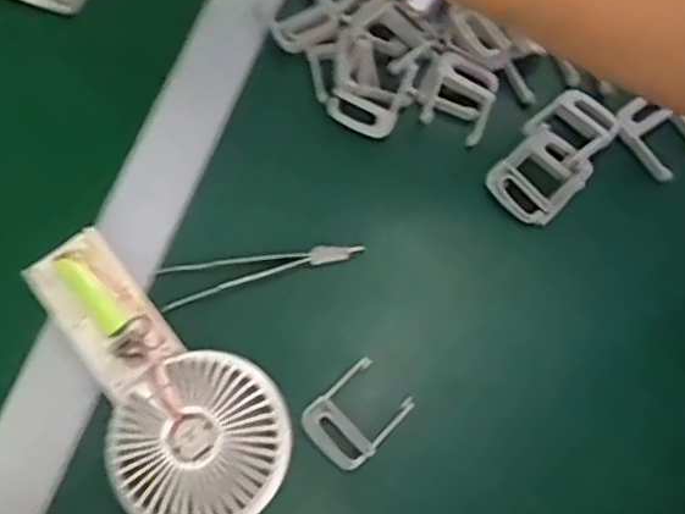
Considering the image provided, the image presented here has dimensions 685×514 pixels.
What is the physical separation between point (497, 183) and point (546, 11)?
126 millimetres

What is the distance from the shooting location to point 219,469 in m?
0.374

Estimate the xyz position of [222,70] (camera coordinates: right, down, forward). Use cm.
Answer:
(-7.1, -11.1, 45.4)

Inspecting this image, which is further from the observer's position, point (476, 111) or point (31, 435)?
point (476, 111)

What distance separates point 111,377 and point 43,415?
0.055 meters

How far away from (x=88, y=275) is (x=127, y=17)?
393mm

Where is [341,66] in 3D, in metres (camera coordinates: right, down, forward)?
(-0.001, -0.111, 0.447)

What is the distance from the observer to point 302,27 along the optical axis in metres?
0.461

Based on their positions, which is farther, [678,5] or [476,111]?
[476,111]

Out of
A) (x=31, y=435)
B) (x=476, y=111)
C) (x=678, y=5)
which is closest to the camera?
(x=678, y=5)

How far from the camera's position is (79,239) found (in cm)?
40.8

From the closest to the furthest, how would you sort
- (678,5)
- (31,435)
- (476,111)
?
1. (678,5)
2. (31,435)
3. (476,111)

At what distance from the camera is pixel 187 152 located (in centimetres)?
45.1

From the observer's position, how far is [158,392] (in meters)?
0.377

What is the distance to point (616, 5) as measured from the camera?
327 millimetres

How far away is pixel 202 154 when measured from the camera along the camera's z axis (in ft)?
1.488

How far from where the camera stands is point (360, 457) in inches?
15.91

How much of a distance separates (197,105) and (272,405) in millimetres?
179

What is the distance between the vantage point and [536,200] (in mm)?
445

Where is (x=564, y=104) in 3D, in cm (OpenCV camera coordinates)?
(13.4, -9.2, 46.5)

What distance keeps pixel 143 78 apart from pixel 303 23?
327 millimetres
